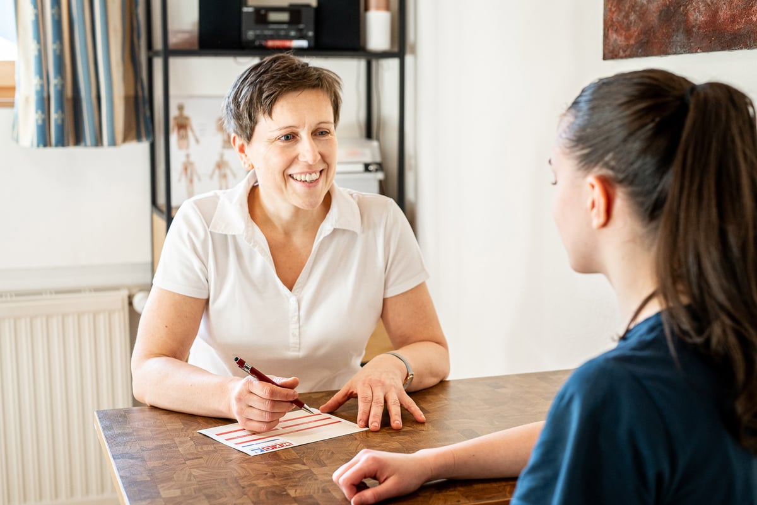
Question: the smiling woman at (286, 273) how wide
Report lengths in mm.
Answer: 426

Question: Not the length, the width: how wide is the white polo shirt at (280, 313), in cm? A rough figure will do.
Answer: 43

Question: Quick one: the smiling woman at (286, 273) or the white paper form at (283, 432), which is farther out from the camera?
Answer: smiling woman

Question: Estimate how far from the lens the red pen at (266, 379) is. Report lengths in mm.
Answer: 1732

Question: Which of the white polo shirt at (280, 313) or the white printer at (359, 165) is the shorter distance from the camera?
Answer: white polo shirt

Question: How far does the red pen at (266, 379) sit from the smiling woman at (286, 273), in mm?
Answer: 325

